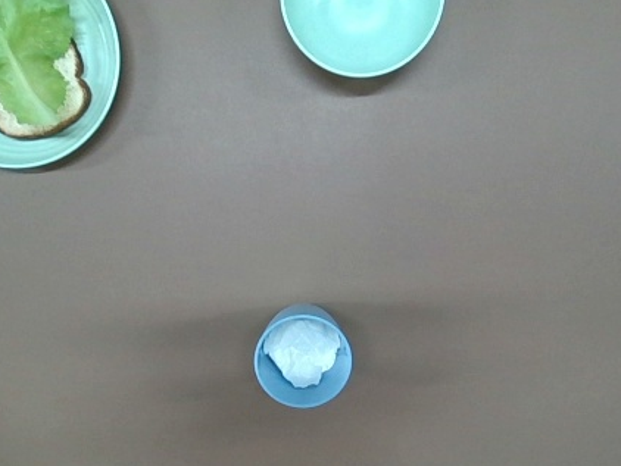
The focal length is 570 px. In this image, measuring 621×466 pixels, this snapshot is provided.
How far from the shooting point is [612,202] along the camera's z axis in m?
0.56

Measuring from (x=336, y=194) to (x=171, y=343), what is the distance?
21.9 cm

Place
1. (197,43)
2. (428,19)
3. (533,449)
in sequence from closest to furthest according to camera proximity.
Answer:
1. (428,19)
2. (197,43)
3. (533,449)

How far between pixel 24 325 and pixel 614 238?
0.59 m

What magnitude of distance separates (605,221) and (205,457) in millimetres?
464

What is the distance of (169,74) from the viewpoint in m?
0.54

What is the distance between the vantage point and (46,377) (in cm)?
56.0

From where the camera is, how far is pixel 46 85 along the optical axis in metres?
0.51

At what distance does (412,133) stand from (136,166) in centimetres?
26.4

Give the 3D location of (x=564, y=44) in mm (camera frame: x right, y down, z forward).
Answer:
(235, -173, 546)

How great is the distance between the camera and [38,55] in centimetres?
50.9

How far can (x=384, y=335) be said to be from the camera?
564 millimetres

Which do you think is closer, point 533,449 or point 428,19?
point 428,19

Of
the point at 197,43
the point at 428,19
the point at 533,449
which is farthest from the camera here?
the point at 533,449

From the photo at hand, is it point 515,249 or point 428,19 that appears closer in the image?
point 428,19

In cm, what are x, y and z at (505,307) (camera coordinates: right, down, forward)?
(19.3, 7.5, 56.4)

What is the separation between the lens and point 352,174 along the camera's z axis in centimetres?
55.1

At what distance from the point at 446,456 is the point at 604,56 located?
16.40 inches

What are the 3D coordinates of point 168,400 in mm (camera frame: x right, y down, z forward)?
(-144, 170, 564)

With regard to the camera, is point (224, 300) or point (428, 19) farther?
point (224, 300)

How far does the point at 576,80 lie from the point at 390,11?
0.19 meters

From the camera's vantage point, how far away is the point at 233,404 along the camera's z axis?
1.857 ft

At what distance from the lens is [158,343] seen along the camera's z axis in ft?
1.84
